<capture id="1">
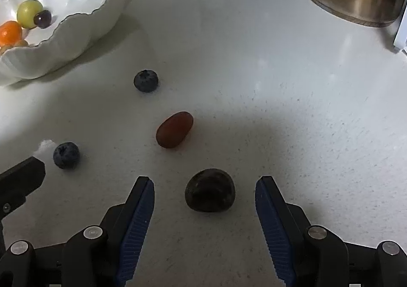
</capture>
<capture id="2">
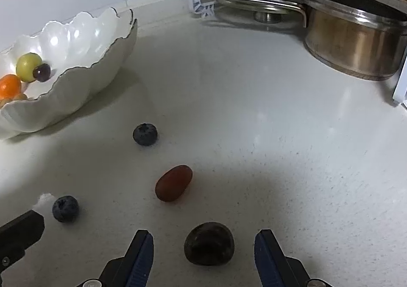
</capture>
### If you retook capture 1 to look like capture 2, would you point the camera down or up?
up

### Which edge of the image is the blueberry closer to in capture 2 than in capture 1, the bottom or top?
bottom

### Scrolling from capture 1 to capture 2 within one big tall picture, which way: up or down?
up

